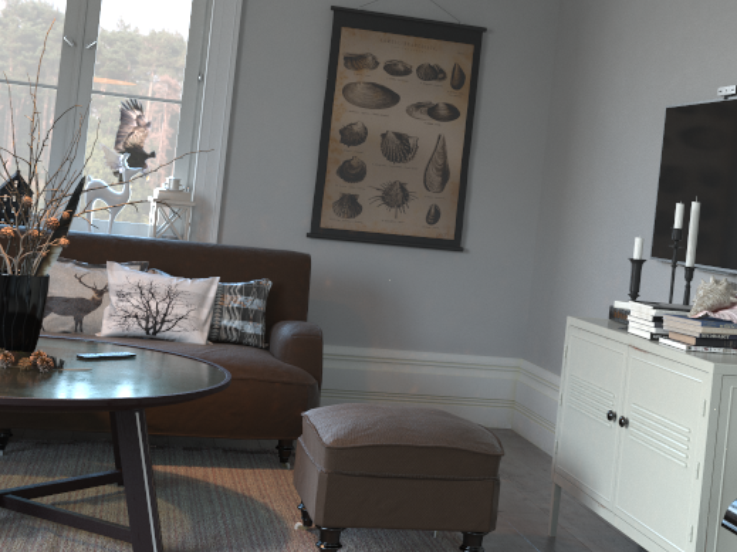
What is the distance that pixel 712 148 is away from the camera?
438cm

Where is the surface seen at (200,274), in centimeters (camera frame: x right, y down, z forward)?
(-71, -1, 551)

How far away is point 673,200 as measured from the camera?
468 centimetres

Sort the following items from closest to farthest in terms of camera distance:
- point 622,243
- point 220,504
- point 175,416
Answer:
point 220,504 → point 175,416 → point 622,243

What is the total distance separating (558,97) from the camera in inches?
246

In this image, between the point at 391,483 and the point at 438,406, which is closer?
the point at 391,483

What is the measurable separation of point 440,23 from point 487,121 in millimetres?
549

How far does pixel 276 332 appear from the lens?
5336 mm

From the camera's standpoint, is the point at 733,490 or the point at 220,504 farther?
the point at 220,504

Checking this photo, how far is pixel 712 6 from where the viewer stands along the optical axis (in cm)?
455

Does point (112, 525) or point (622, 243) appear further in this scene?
point (622, 243)

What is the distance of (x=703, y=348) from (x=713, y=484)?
1.42 ft

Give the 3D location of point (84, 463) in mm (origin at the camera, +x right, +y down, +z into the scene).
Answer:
(-1032, 681, 4800)

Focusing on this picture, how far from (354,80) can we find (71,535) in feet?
9.68

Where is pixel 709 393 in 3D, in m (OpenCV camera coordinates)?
(0.88, 0.31, 3.22)

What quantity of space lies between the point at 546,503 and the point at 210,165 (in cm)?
235

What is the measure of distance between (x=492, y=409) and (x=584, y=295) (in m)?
1.01

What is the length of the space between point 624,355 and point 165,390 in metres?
1.36

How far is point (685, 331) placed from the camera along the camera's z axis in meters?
3.54

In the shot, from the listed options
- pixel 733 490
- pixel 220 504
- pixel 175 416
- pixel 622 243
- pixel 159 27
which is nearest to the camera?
pixel 733 490

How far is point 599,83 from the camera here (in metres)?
5.67

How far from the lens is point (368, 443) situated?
3.65 meters

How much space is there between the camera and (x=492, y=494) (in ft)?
12.2
